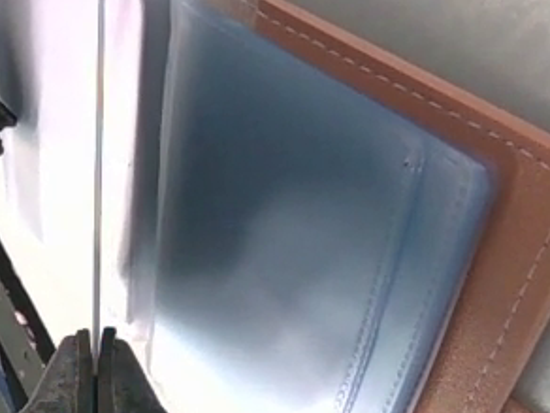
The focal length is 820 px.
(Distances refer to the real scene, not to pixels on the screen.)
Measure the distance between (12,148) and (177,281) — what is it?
6.4 centimetres

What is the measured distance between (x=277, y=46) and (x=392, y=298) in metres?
0.042

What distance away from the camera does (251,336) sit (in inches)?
6.22

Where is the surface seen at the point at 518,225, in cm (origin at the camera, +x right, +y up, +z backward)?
(3.0, -0.3, -11.0)

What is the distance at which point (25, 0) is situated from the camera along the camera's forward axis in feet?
0.576

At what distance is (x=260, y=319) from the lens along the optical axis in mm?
153

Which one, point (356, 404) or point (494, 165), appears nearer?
point (494, 165)

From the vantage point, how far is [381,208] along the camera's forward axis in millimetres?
121

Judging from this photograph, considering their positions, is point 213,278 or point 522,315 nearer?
point 522,315

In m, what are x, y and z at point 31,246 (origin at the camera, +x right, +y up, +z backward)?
(-0.081, -0.013, -0.261)

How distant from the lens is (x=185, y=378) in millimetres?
189

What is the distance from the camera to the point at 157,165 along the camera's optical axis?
16.4 centimetres

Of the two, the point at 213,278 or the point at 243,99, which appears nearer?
the point at 243,99

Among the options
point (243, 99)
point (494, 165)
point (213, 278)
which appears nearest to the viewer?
point (494, 165)

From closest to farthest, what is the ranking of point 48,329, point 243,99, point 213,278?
point 243,99, point 213,278, point 48,329

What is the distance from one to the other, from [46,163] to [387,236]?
10.2 centimetres

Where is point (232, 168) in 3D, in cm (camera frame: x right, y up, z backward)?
(-0.8, 0.7, -14.5)

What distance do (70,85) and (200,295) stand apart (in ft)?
0.173

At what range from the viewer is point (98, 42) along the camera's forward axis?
16.0 centimetres

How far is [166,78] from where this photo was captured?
0.152 metres

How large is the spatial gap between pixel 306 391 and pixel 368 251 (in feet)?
0.118

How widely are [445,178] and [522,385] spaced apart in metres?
0.035

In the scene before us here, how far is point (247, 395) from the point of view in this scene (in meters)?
0.167
